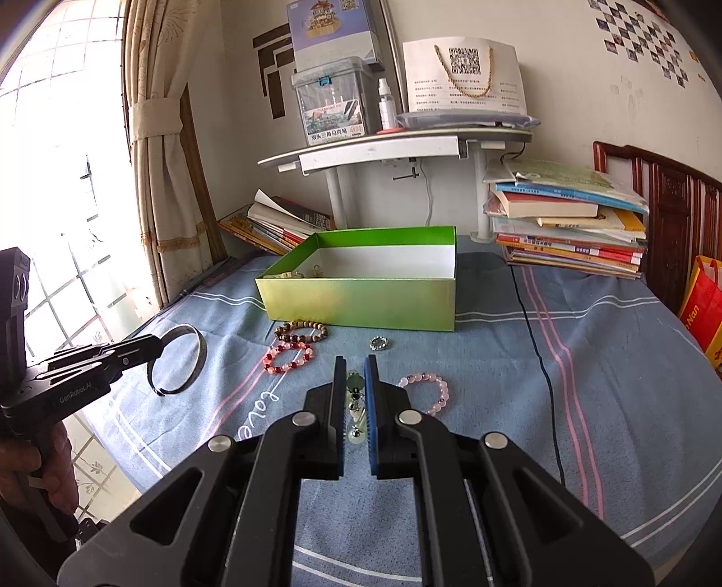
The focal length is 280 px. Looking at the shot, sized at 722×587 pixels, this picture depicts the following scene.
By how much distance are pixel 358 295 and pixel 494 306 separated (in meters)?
0.192

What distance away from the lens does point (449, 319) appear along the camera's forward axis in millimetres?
319

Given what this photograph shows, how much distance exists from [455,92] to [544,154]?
10.82 inches

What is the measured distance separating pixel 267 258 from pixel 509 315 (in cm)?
55.2

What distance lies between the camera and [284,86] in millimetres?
588

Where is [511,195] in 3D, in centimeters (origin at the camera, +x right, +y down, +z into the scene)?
(24.7, -15.7, 37.4)

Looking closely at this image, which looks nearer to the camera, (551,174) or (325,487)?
(325,487)

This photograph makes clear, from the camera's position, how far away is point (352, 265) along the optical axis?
530 millimetres

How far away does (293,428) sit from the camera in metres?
0.068

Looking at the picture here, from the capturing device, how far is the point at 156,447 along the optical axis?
0.704ft

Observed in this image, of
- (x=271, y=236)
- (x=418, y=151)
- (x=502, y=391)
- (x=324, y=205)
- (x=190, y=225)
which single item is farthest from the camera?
(x=324, y=205)

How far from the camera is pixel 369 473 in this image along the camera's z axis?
0.619 feet

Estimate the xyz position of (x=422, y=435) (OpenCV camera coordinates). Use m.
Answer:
(0.017, 0.036, 0.063)

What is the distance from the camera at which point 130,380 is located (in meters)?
0.318

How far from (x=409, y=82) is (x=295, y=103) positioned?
0.337 metres

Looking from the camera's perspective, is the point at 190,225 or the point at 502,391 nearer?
the point at 502,391

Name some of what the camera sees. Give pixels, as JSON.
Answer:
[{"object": "red-and-pink bracelet", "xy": [289, 357]}, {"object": "black cable", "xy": [541, 362]}]

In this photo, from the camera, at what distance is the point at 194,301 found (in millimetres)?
536
